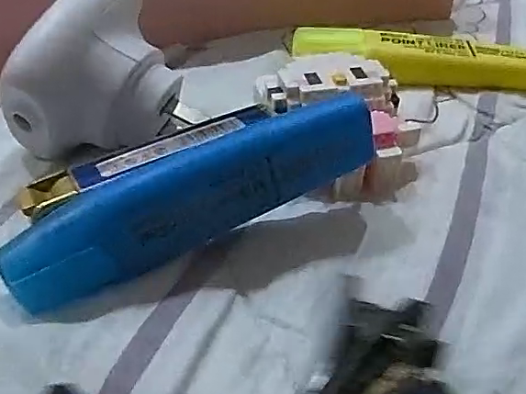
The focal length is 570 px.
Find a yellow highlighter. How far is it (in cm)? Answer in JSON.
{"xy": [420, 61], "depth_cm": 19.8}
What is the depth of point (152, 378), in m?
0.122
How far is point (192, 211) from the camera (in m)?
0.136
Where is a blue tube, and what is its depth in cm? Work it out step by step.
Location: (165, 206)
Edges: (1, 274), (365, 101)
Apparent size = sqrt((365 - 1)^2 + (274 - 101)^2) = 403 px
Real size ≈ 10.1 cm
Depth = focal length * real size / apparent size = 570 * 10.1 / 403 = 14.3 cm
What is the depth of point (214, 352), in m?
0.127
